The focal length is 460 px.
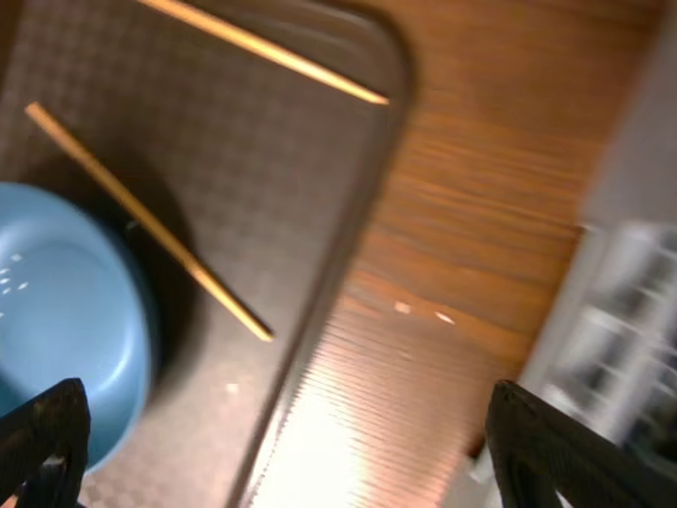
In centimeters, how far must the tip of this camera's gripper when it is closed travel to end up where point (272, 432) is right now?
23.6

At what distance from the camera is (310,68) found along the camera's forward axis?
0.283 metres

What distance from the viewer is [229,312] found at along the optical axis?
30.6 centimetres

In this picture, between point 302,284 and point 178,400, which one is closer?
point 302,284

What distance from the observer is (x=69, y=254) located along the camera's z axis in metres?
0.319

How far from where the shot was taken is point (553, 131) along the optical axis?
267 millimetres

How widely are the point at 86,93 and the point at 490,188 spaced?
0.279 metres

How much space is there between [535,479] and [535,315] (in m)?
0.211

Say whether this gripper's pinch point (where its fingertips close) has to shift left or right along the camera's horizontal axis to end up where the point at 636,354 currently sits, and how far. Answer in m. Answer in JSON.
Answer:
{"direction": "right", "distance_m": 0.117}

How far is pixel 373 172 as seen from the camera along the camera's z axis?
283 millimetres

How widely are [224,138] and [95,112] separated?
102 millimetres

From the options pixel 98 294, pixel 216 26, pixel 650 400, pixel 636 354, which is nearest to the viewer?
pixel 636 354

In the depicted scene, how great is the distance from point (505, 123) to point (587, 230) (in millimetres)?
74

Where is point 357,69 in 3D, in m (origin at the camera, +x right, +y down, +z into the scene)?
(0.011, -0.112, 0.278)

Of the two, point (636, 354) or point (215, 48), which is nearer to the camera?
point (636, 354)

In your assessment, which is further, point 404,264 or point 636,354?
point 404,264

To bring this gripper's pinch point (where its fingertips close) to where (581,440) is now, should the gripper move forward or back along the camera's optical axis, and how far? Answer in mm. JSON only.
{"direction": "back", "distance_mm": 20}

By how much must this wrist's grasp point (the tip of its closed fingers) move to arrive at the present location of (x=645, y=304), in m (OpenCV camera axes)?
(0.122, -0.016, 0.086)

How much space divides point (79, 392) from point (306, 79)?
24.1 centimetres

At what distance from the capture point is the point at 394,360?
0.294m

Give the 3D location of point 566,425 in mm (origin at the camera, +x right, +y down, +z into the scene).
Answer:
(37, 28, 79)

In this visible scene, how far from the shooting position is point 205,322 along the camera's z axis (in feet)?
1.017

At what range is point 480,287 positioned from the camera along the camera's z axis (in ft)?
0.924

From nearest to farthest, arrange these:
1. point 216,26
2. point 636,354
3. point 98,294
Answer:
1. point 636,354
2. point 216,26
3. point 98,294

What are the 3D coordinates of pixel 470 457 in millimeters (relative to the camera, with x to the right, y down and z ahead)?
(81, 127, 293)

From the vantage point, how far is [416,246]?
11.22 inches

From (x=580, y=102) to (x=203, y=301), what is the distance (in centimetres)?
25.7
